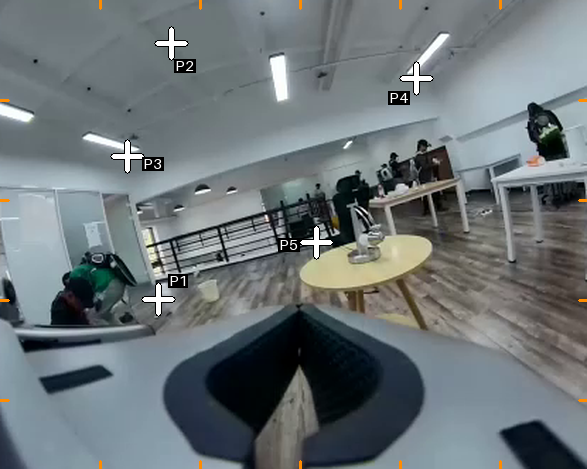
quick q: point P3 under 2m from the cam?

No.

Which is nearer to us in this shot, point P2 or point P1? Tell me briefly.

Point P2, it seems.

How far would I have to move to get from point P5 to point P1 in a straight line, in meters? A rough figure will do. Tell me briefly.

They're about 3.4m apart.

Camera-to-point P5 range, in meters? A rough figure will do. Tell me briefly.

Point P5 sits about 4.9m away.

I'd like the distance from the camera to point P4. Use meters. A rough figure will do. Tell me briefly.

Close to 4.1m.

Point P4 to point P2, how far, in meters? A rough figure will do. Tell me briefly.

roughly 5.5m

